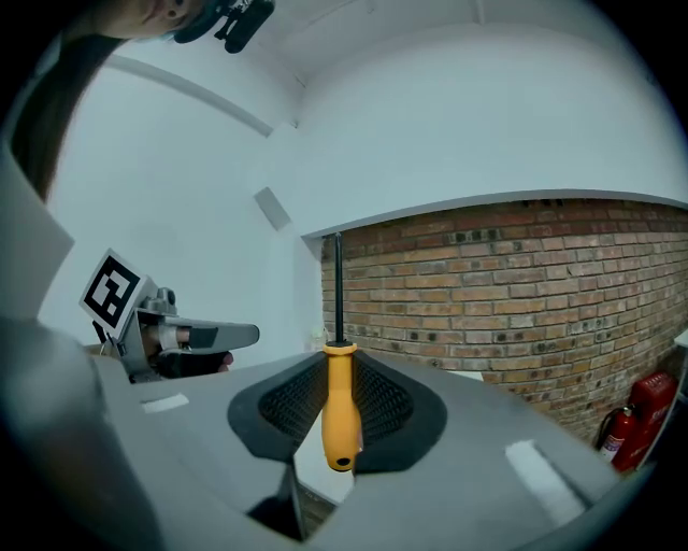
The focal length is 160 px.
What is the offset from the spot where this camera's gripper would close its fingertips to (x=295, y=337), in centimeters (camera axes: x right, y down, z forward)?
(-22.3, 27.1, 65.9)

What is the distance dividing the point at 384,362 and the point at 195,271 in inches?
30.00

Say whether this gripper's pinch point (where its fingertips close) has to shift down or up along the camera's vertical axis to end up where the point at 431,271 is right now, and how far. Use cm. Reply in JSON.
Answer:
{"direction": "up", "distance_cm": 5.8}

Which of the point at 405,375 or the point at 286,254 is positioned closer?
the point at 405,375

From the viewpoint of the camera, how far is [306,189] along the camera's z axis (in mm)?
838

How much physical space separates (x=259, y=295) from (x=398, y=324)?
67.8 cm

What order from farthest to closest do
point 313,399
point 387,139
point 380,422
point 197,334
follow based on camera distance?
point 387,139
point 197,334
point 313,399
point 380,422

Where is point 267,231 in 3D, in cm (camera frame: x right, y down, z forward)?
(-40.3, -22.4, 82.6)

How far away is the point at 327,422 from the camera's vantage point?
0.095 meters

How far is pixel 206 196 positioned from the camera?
57.8 centimetres

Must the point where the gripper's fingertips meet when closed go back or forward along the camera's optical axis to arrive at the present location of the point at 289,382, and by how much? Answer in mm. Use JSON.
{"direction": "back", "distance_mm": 39}

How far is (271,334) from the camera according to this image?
685mm

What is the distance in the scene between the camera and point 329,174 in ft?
2.496

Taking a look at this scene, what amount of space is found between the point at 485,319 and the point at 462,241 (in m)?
0.327

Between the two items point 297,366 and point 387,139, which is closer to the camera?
point 297,366

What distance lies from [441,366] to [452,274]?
39.7cm

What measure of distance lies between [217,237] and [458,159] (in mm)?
1041

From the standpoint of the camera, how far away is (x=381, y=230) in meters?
0.769

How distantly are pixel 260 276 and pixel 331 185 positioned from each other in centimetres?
57.8

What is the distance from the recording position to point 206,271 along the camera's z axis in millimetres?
568

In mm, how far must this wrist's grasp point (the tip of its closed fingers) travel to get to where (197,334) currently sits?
126

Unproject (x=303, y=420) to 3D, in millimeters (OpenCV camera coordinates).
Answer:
(-21, 83, 72)

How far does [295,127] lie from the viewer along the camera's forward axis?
2.850 ft

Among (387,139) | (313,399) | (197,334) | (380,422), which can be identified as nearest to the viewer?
(380,422)

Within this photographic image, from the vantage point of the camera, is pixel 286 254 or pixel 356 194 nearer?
pixel 356 194

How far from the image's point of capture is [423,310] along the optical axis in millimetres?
645

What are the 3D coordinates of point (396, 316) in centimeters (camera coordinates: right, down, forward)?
(25.3, 20.2, 70.6)
